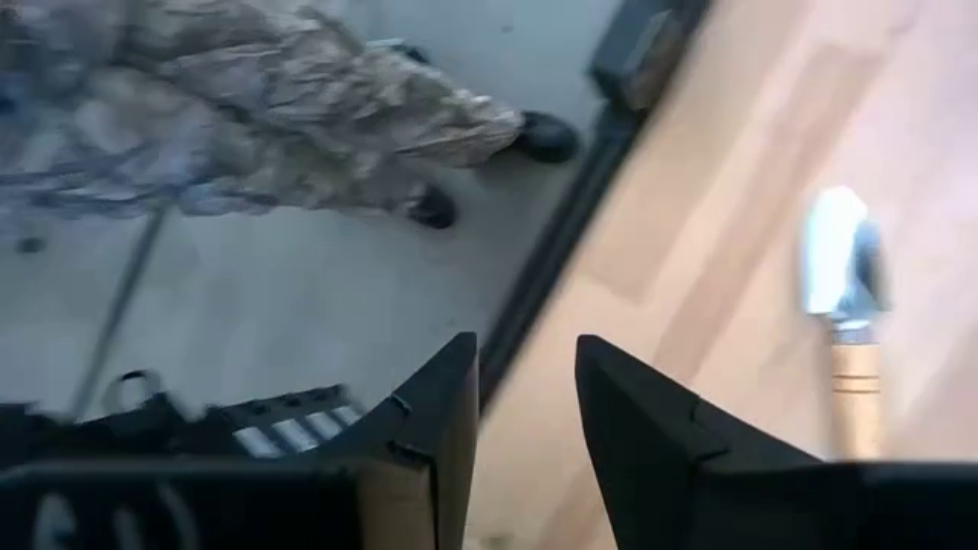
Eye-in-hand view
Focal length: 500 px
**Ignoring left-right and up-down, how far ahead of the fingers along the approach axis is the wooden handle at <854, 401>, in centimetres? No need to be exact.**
12 centimetres in the pointing direction.

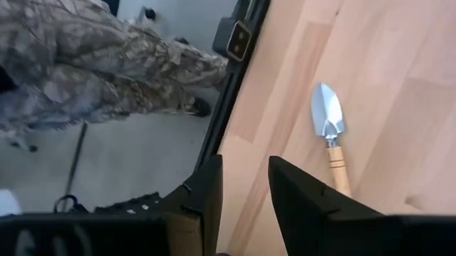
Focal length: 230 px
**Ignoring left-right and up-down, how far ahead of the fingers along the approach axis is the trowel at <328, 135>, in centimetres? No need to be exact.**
17 centimetres in the pointing direction.

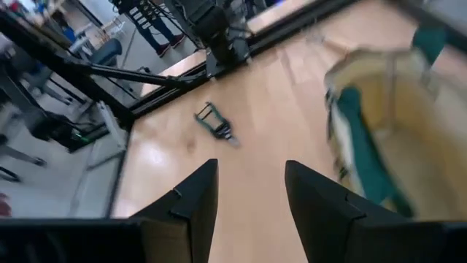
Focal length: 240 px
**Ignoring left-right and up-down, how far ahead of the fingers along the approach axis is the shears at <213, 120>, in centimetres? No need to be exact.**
42 centimetres in the pointing direction.

